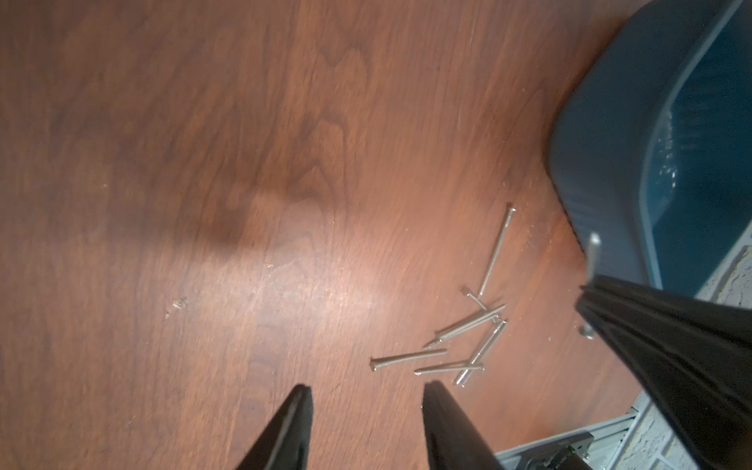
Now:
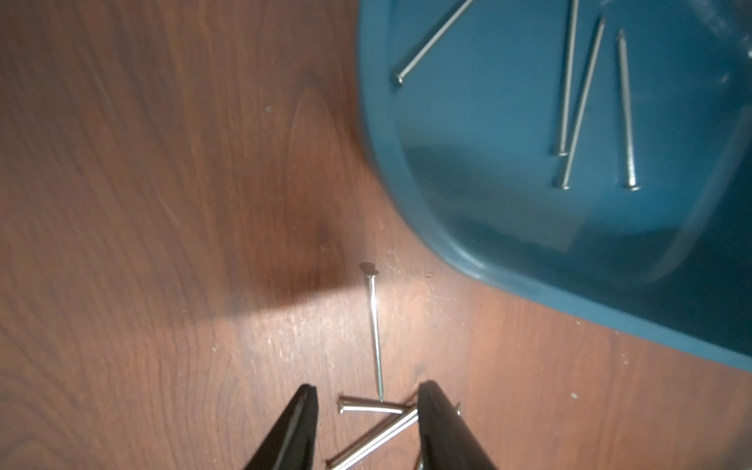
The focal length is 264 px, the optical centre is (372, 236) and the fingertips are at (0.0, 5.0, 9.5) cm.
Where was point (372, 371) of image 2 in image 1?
[484, 276]
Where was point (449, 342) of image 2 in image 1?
[520, 274]
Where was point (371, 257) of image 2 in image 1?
[517, 202]
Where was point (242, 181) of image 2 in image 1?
[494, 122]
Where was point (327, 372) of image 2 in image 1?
[467, 265]
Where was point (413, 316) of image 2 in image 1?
[515, 248]
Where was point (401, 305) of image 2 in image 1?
[513, 239]
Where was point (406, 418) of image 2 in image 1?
[486, 316]
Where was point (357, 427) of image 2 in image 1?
[461, 313]
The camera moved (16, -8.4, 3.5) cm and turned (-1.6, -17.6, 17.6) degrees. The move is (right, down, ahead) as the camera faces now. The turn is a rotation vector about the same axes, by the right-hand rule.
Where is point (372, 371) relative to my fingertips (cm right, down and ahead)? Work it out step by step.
In image 1: (484, 276)
Lens distortion: small
Corrected for the turn = (484, 276) rotated by (1.6, 17.6, -17.6) degrees = (604, 219)
Disparity in x = 604 - 372 = 232 px
Pixels from centre = 604 - 372 = 232 px
Depth = (focal length × move right - pixels from centre × move ahead) / disparity = (264 × 16 - 232 × 3.5) / 232 = (4224 - 812) / 232 = 3412 / 232 = 14.7 cm
Right of the camera ≈ 0.0 cm
Down from the camera ≈ 7.1 cm
Offset = (right, down, depth) - fingertips = (0.0, 7.1, 14.7) - (0.0, 5.0, 9.5) = (0.0, 2.1, 5.2) cm
If I closed now, would that point be between the fingertips? no
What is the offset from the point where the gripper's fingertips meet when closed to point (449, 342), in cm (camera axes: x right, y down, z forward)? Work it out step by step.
In image 1: (520, 274)
Lens distortion: small
Corrected for the turn = (520, 274) rotated by (1.6, 17.6, -17.6) degrees = (658, 202)
Disparity in x = 658 - 449 = 209 px
Pixels from centre = 658 - 372 = 286 px
Depth = (focal length × move right - pixels from centre × move ahead) / disparity = (264 × 16 - 286 × 3.5) / 209 = (4224 - 1001) / 209 = 3223 / 209 = 15.4 cm
Right of the camera ≈ 4.5 cm
Down from the camera ≈ 5.8 cm
Offset = (right, down, depth) - fingertips = (4.5, 5.8, 15.4) - (0.0, 5.0, 9.5) = (4.5, 0.8, 5.9) cm
If I closed now, would that point be between the fingertips? no
